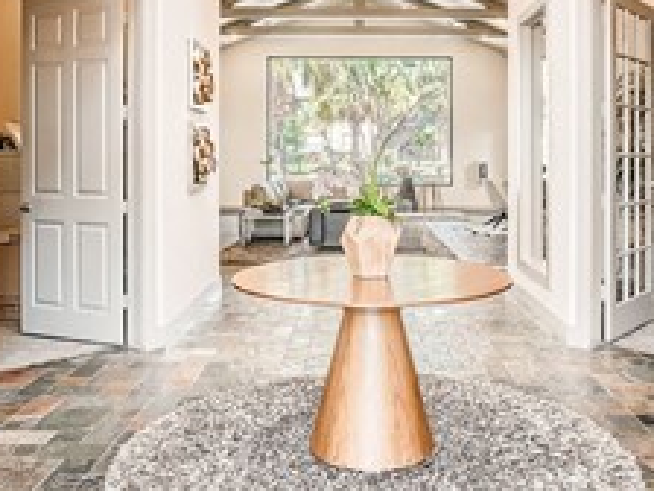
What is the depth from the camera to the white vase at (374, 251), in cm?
309.6
